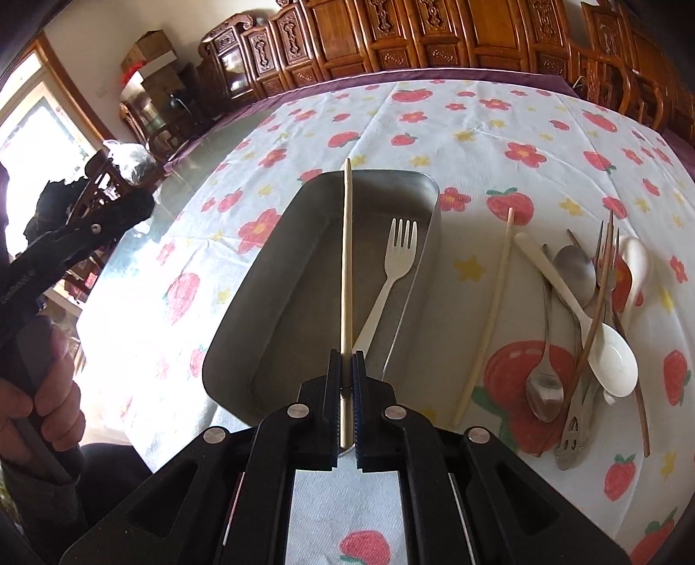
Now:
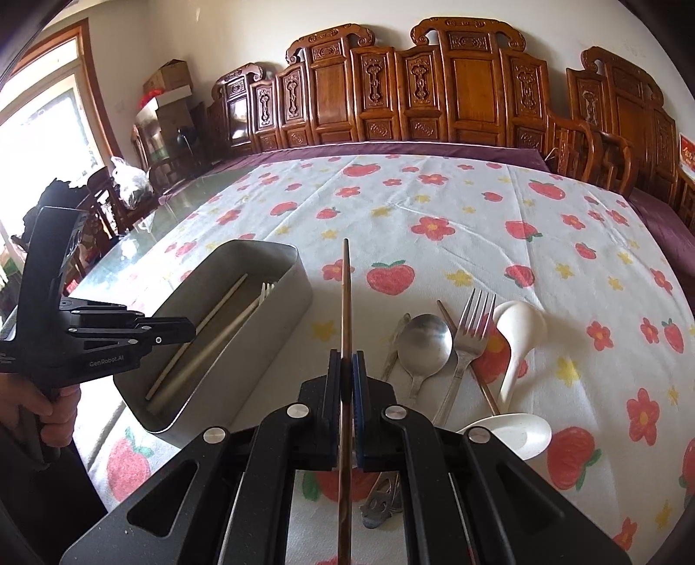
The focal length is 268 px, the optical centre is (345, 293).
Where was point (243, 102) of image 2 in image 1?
[237, 53]
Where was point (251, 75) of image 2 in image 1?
[240, 25]
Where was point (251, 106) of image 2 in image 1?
[246, 55]
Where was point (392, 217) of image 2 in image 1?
[479, 142]
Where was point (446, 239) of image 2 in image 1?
[542, 167]
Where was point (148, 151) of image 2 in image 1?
[142, 123]
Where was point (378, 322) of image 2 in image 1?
[521, 254]
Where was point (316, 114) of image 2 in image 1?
[321, 50]
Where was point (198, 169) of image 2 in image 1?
[200, 128]
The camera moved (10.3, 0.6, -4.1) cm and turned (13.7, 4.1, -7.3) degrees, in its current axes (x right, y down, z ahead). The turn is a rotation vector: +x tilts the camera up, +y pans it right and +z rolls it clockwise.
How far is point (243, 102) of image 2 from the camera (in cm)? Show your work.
In image 1: (237, 53)
Lens distortion: too large to triangulate
Estimated depth: about 131.6 cm
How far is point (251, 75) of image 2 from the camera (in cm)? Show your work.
In image 1: (240, 25)
Lens distortion: too large to triangulate
Estimated depth: about 117.3 cm
